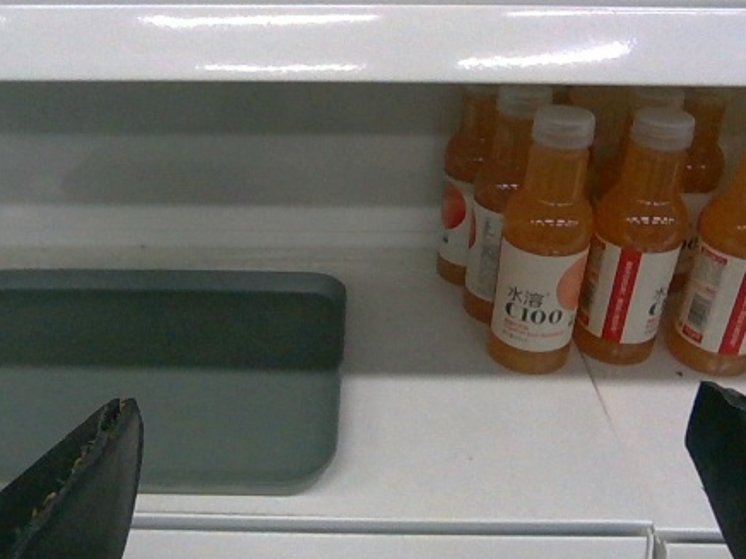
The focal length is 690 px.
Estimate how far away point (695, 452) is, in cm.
9.9
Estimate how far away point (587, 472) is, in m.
0.44
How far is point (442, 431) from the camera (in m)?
0.47
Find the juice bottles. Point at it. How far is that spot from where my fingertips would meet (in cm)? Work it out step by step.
Where the fingertips would meet: pixel (412, 420), depth ≈ 10.1 cm
Juice bottles: pixel (596, 250), depth ≈ 50.5 cm
Forward = object depth − fingertip depth = 50.5 − 10.1 = 40.4 cm
Right of the fingertips ≈ 17.1 cm
Down from the fingertips ≈ -3.4 cm
Total distance = √(forward² + right² + down²) = √(40.4² + 17.1² + (-3.4)²) = 44.0 cm
